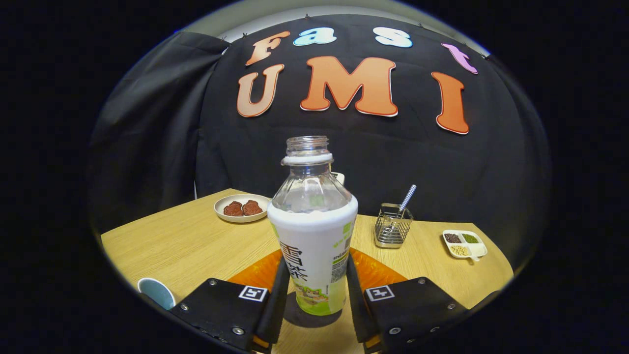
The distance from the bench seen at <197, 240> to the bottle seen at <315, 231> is 38 cm.
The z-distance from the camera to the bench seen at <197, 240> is 29 cm.
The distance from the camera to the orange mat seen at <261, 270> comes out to 10 cm.
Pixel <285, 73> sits 51 cm from the camera.
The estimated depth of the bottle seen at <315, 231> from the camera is 8 cm.
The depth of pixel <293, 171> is 9 cm.
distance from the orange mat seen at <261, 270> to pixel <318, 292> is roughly 5 cm
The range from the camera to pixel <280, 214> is 8 cm.
